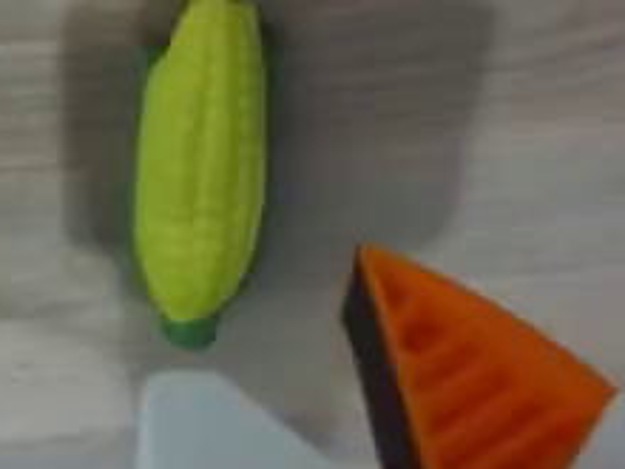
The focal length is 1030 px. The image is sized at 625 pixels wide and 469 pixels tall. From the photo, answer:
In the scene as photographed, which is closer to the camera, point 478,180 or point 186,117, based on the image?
point 186,117

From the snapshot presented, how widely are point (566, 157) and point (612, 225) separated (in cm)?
2.6

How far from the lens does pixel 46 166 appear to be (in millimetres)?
269

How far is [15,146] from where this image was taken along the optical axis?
0.870 feet

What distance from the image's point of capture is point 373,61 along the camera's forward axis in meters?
0.277

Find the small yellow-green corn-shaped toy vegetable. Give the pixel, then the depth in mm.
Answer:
(200,157), 254 mm

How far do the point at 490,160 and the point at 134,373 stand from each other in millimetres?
114

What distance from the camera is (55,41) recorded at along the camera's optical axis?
0.844ft

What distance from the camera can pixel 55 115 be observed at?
0.868 feet

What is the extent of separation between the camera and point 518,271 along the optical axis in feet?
1.019

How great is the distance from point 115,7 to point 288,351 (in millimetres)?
111

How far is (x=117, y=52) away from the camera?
26.2cm

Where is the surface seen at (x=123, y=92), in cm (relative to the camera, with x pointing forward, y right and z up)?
(26.6, -4.9, 3.7)

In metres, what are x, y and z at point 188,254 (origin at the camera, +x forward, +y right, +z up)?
(0.261, -0.031, -0.005)

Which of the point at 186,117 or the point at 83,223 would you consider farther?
the point at 83,223

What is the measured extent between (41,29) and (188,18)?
0.040 m

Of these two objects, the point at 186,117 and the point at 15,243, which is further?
the point at 15,243

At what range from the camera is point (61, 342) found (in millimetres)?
290
